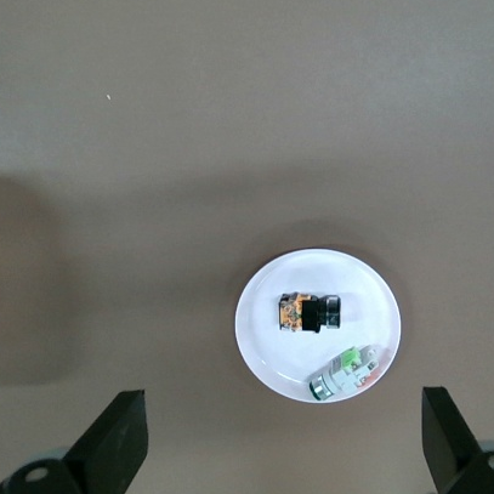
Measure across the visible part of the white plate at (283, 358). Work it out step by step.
Actual size ≈ 18.4 cm
Edges: (236, 325), (399, 325)
Apparent size = 399 − 236 = 163 px
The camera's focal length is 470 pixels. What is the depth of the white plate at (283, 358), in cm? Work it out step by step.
Distance = focal length × actual size / apparent size = 470 × 18.4 / 163 = 53.1 cm
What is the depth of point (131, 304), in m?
0.546
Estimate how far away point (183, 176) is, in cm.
51.1
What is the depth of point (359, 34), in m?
0.472
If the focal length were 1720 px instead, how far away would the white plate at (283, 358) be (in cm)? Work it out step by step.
Distance = focal length × actual size / apparent size = 1720 × 18.4 / 163 = 194.2 cm
